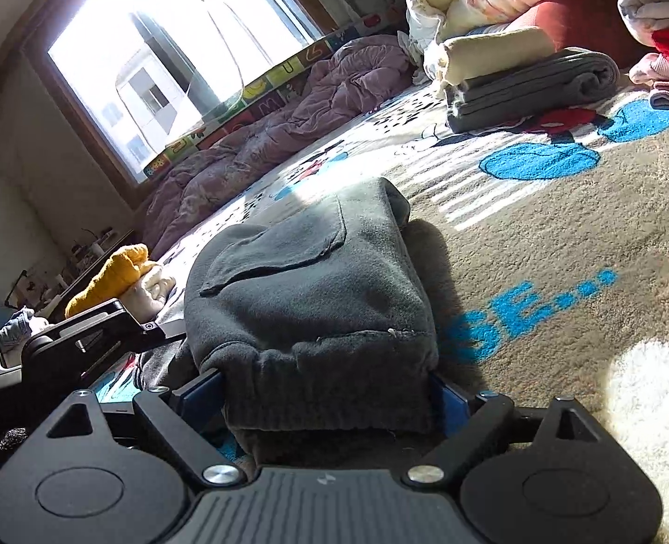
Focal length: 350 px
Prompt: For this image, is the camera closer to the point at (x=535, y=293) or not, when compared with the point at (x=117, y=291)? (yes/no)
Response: Yes

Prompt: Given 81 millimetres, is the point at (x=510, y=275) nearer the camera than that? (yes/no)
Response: No

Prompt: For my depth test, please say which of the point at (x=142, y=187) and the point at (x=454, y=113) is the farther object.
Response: The point at (x=142, y=187)

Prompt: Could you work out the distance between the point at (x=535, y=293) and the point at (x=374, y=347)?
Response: 89 millimetres

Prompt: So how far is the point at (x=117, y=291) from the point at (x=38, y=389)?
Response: 442 millimetres

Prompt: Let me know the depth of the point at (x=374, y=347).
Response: 116 millimetres

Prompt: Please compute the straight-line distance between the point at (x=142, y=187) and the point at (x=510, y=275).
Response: 2029 millimetres

